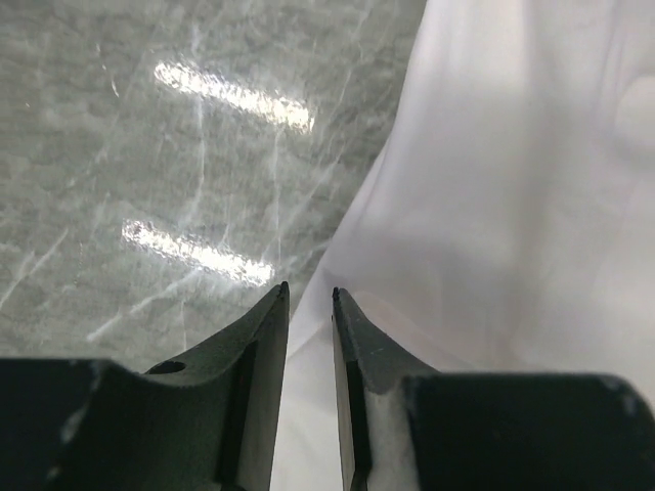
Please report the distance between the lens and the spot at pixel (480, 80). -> Roughly 163 mm.
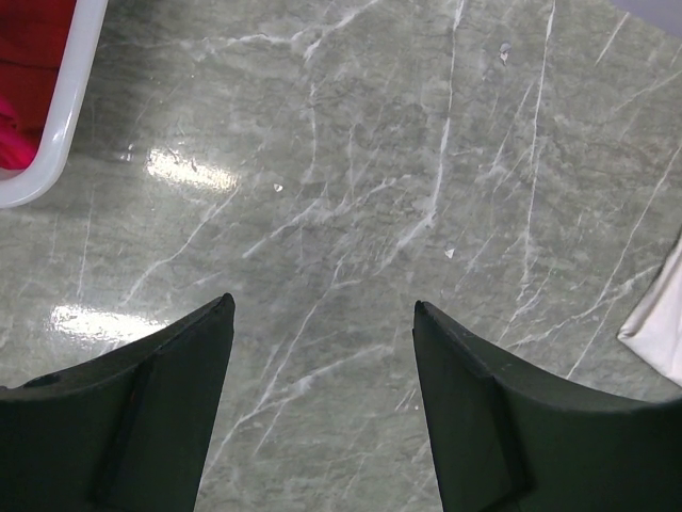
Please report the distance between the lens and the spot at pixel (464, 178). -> Roughly 403 mm.
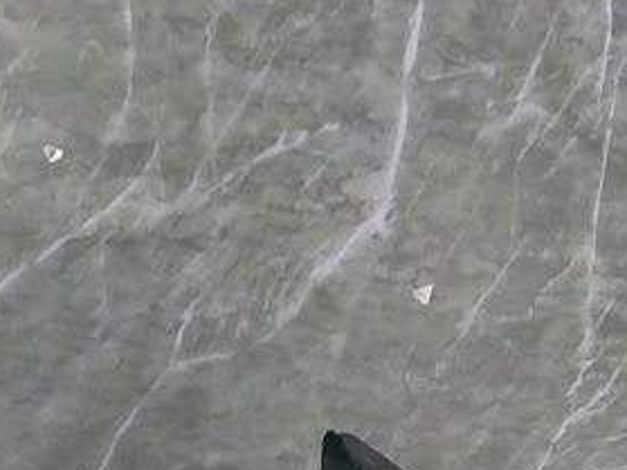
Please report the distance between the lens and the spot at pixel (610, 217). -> Roughly 452 mm.
